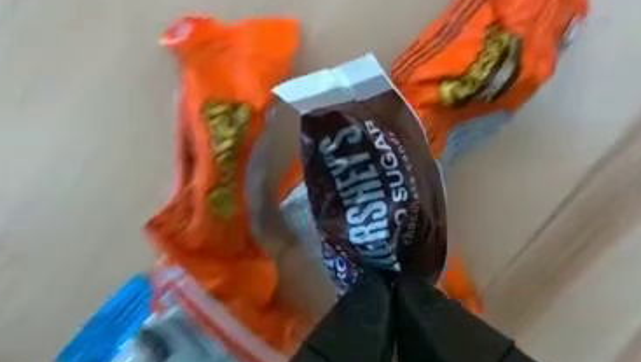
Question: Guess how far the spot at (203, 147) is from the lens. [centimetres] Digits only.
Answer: 14.6

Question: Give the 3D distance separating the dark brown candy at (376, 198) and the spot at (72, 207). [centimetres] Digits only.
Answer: 11.7

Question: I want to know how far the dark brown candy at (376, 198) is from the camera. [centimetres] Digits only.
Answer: 10.3

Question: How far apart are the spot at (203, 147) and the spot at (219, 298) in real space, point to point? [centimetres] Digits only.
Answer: 4.1

